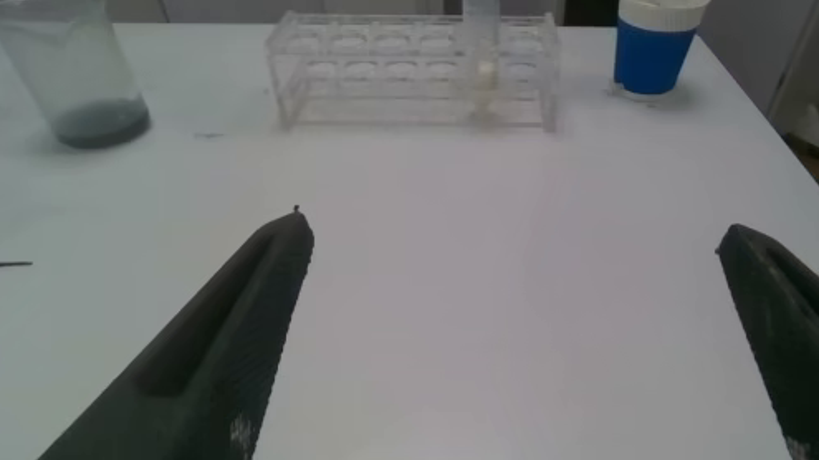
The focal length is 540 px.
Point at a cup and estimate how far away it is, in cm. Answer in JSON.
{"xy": [664, 0], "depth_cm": 48.3}
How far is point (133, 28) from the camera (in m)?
0.63
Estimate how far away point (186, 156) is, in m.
0.44
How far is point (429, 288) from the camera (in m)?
0.33
